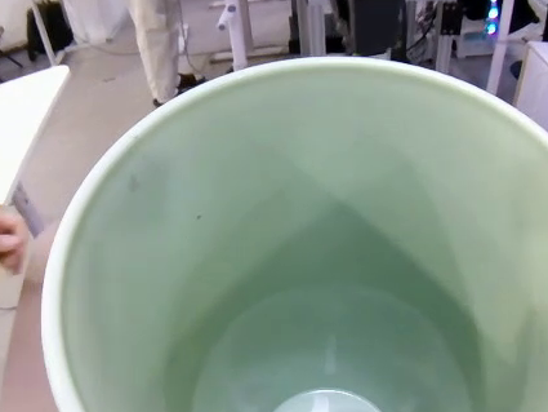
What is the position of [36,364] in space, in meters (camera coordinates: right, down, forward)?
(-0.267, 0.169, 0.455)

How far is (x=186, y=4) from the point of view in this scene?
3.631m

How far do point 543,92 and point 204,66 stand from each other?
1.899 metres

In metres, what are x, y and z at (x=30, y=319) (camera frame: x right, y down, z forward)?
(-0.295, 0.129, 0.499)

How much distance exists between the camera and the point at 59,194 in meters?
2.104

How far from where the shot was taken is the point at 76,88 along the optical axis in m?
2.844

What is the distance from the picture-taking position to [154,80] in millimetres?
2347

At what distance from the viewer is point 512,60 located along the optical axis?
2565 millimetres

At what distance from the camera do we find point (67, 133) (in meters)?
2.478

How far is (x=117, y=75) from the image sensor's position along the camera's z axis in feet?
9.512

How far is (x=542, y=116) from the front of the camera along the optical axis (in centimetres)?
181.6

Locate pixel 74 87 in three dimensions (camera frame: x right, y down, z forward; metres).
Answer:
(-1.334, -0.805, 2.878)

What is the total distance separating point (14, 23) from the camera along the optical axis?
321.8 centimetres
